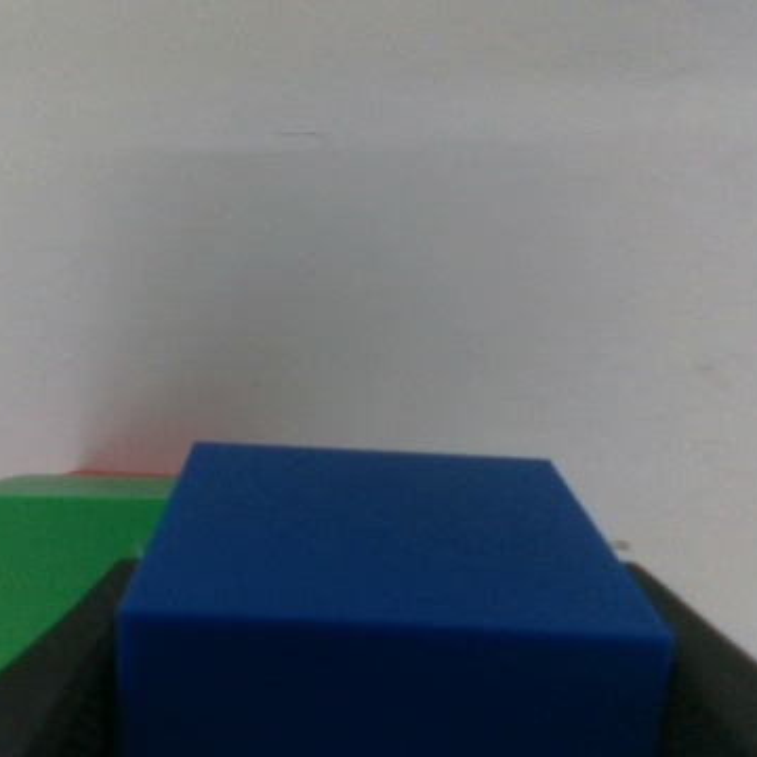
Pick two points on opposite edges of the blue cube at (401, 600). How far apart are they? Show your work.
Real size: about 5.6 cm
Endpoints: (125, 600), (644, 600)
Size in the image = 644 - 125 = 519 px
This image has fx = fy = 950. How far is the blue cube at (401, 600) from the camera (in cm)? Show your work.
Depth = focal length * real size / size in the image = 950 * 5.6 / 519 = 10.3 cm
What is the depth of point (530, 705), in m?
0.102
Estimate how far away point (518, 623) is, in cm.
10.2
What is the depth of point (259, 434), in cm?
28.8
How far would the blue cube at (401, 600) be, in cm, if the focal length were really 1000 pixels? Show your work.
Depth = focal length * real size / size in the image = 1000 * 5.6 / 519 = 10.8 cm
